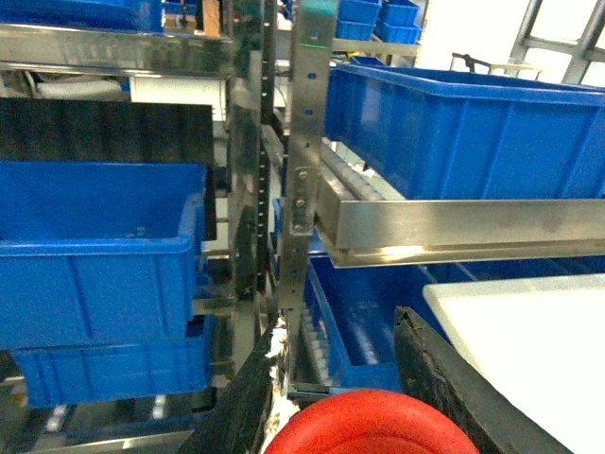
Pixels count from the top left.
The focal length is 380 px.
If you measured from the camera, would the surface at [321, 312] or the red button at [371, 434] be closer? Answer: The red button at [371, 434]
How far back from the lens is the surface at [339, 101], in cm? Answer: 87.2 centimetres
What's the camera's distance to the surface at [121, 261], in cm? Answer: 45.6 centimetres
Which is closer to where the photo was taken from, the surface at [538, 289] or the surface at [224, 43]? Answer: The surface at [224, 43]
Of the surface at [357, 412] and the surface at [34, 268], which sits deeper in the scene? Answer: The surface at [34, 268]
Let me check the distance from the surface at [339, 101] to the red button at [371, 434]. Give it in cm. Answer: 87.7 centimetres
